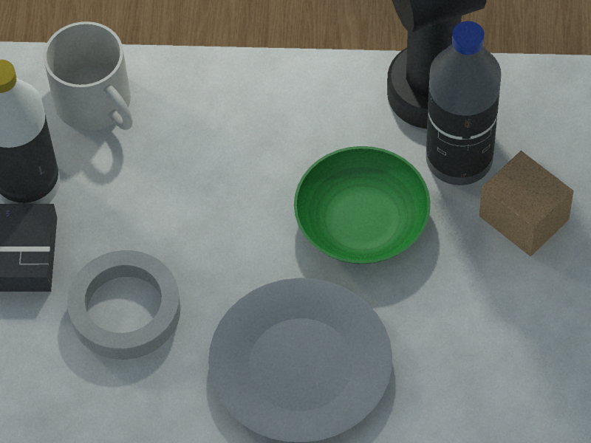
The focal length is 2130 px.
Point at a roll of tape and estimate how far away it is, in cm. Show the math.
Pixel: (116, 269)
Edges: (69, 312), (179, 297)
Apparent size = √((179 − 69)² + (312 − 297)²) = 111 px
True size ≈ 10.9 cm
Distance from the camera = focal length × true size / apparent size = 2130 × 10.9 / 111 = 209.2 cm
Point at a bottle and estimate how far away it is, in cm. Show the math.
Pixel: (462, 108)
Edges: (428, 99), (498, 106)
Apparent size = √((498 − 428)² + (106 − 99)²) = 70 px
True size ≈ 6.8 cm
Distance from the camera = focal length × true size / apparent size = 2130 × 6.8 / 70 = 206.9 cm
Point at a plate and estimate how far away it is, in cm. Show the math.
Pixel: (300, 359)
Edges: (208, 359), (391, 359)
Apparent size = 391 − 208 = 183 px
True size ≈ 17.8 cm
Distance from the camera = focal length × true size / apparent size = 2130 × 17.8 / 183 = 207.2 cm
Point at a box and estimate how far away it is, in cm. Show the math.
Pixel: (525, 203)
Edges: (492, 177), (558, 229)
Apparent size = √((558 − 492)² + (229 − 177)²) = 84 px
True size ≈ 8.9 cm
Distance from the camera = focal length × true size / apparent size = 2130 × 8.9 / 84 = 225.7 cm
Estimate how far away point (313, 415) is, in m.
2.040
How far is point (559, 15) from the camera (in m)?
3.165
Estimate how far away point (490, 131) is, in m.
2.110
